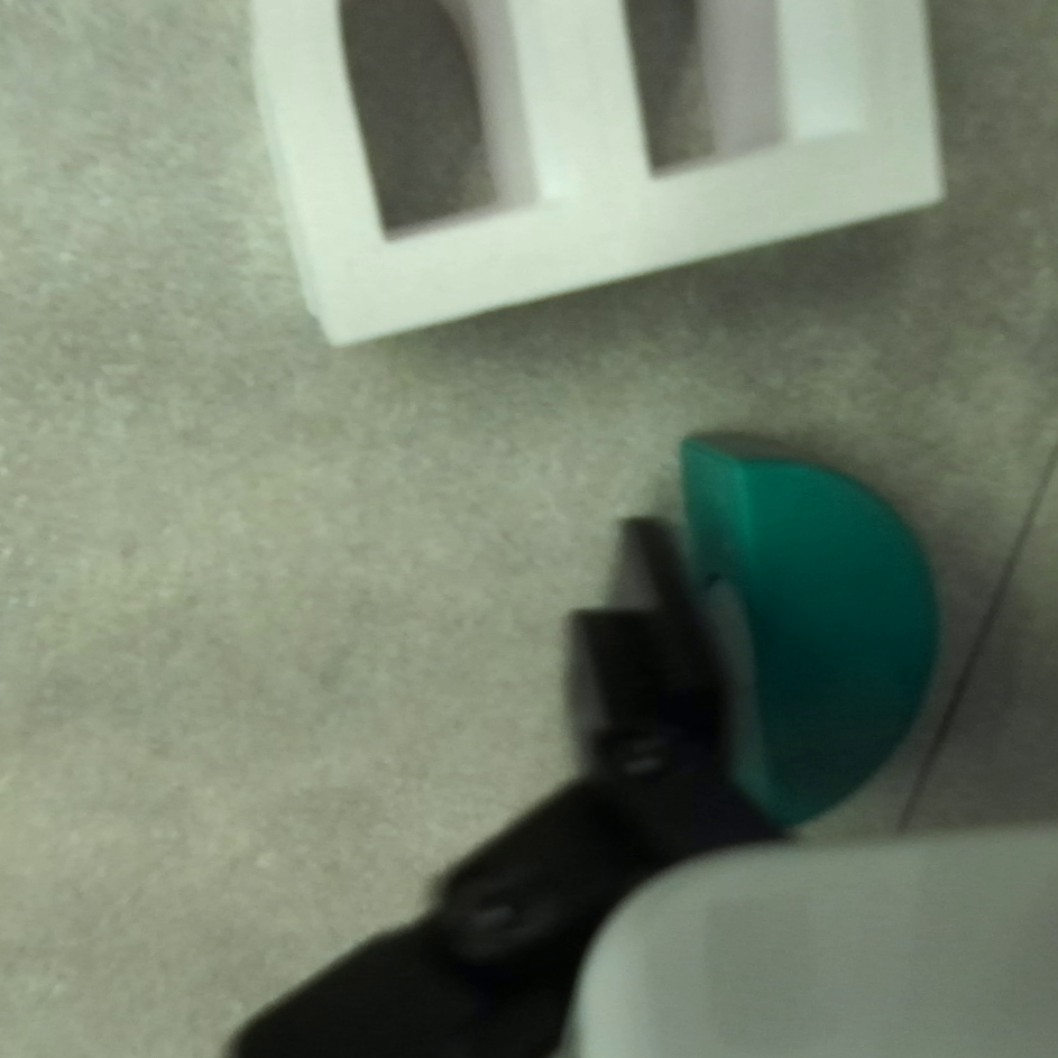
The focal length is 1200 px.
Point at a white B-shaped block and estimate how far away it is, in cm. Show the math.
Pixel: (812, 17)
Endpoints: (272, 149), (931, 83)
Size in the image = √((931 - 272)² + (149 - 83)²) = 662 px
True size ≈ 6.5 cm
Distance from the camera = focal length · true size / size in the image = 1200 · 6.5 / 662 = 11.8 cm
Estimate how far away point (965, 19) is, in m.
0.158
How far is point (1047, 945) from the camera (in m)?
0.074
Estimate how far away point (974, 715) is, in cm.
18.5
